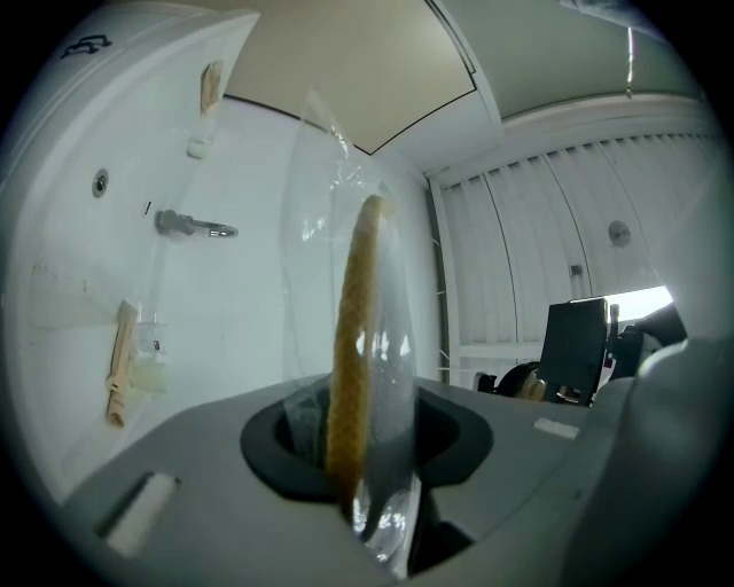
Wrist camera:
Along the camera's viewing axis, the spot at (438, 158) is 58.5in out.
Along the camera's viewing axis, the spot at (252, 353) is 19.5in out.
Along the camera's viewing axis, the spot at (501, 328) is 50.7in out.
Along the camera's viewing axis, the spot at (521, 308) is 47.0in out.
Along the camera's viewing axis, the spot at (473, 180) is 60.7in out.
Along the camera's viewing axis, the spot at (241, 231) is 20.0in out.
